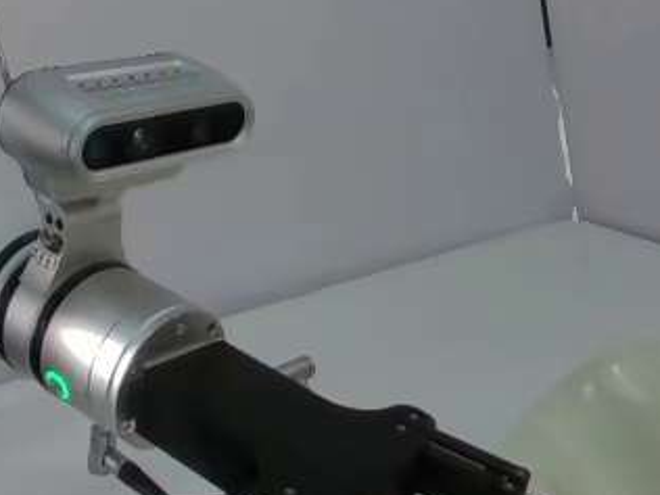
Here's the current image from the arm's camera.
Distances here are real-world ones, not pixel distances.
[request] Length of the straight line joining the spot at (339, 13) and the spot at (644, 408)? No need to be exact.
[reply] ~0.44 m
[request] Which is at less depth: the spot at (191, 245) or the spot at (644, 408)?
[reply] the spot at (644, 408)
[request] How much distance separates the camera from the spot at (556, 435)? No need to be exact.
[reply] ~0.54 m
